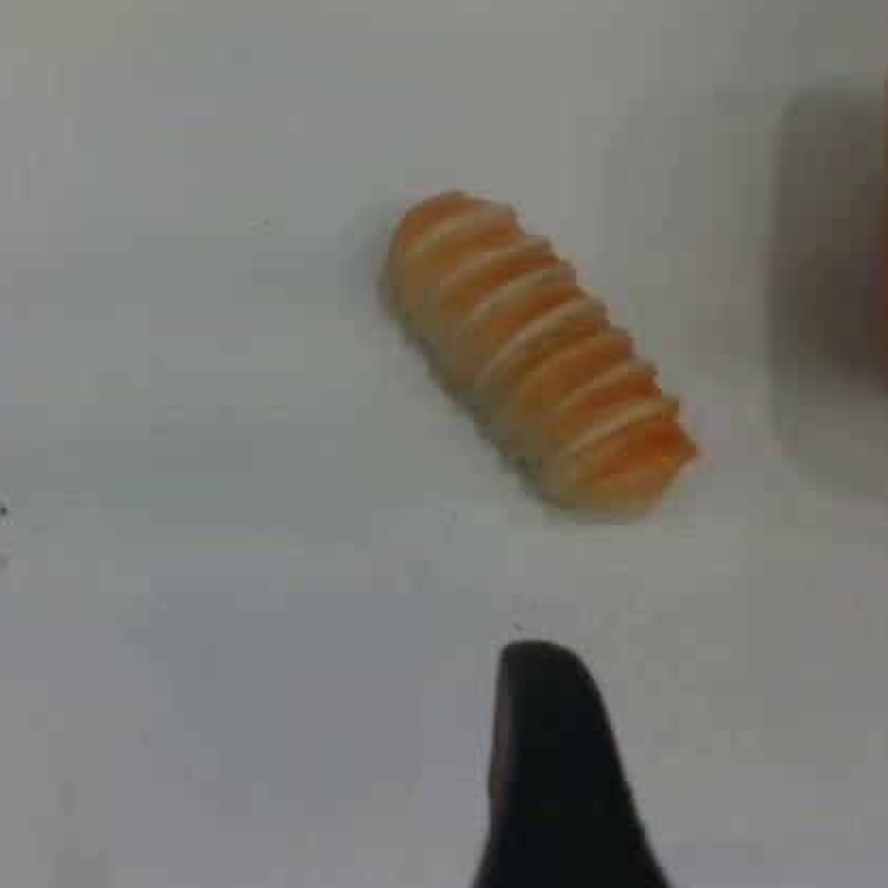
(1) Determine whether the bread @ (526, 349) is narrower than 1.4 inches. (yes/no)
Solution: no
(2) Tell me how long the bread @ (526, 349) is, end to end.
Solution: about 5.8 inches
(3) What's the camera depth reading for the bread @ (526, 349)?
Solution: about 18.7 inches
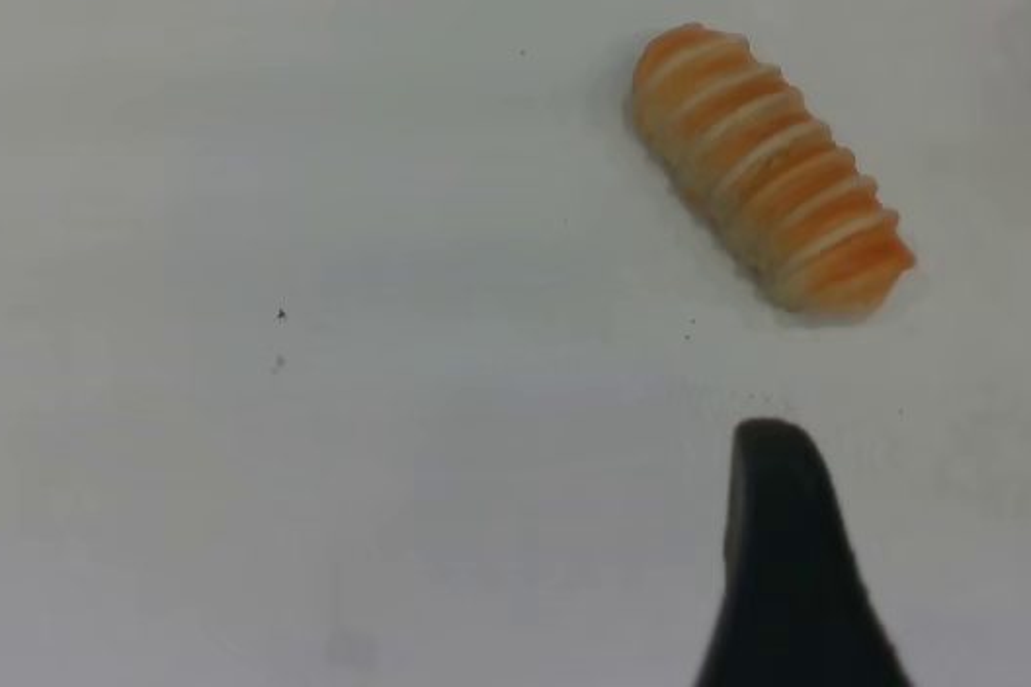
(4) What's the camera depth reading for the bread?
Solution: about 18.4 inches
